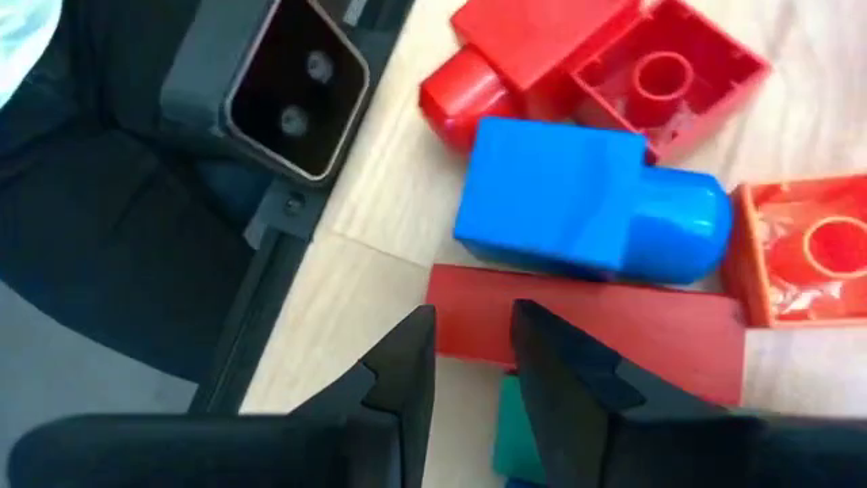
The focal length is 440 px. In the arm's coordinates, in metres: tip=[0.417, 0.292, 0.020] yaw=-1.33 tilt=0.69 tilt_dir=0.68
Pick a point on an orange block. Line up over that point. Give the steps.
Orange block: at (795, 258)
Going straight down, the gripper lands at: (477, 320)
Offset right in the image ≈ 0.067 m
Offset up in the image ≈ 0.010 m
Image right, in the arm's axes = (cos(yaw), sin(yaw)) = (cos(-1.33), sin(-1.33)) = (0.238, -0.971)
Image up, in the arm's axes = (-sin(yaw), cos(yaw)) = (0.971, 0.238)
Move = offset right · image right + offset up · image up = 0.067 · (0.238, -0.971) + 0.010 · (0.971, 0.238) = (0.026, -0.063) m
New position = tip + move = (0.417, 0.292) + (0.026, -0.063) = (0.443, 0.229) m
Distance to move = √(0.026² + (-0.063)²) = 0.068 m
Lined up to begin with (within 0.02 m)? 0.068 ≥ 0.02, so no
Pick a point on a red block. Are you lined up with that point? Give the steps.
Red block: at (600, 63)
Going straight down, the gripper lands at: (477, 320)
Offset right in the image ≈ 0.034 m
Offset up in the image ≈ 0.062 m
Image right, in the arm's axes = (cos(yaw), sin(yaw)) = (cos(-1.33), sin(-1.33)) = (0.238, -0.971)
Image up, in the arm's axes = (-sin(yaw), cos(yaw)) = (0.971, 0.238)
Move = offset right · image right + offset up · image up = 0.034 · (0.238, -0.971) + 0.062 · (0.971, 0.238) = (0.068, -0.018) m
New position = tip + move = (0.417, 0.292) + (0.068, -0.018) = (0.485, 0.274) m
Distance to move = √(0.068² + (-0.018)²) = 0.070 m
Lined up (within 0.02 m)? 0.070 ≥ 0.02, so no
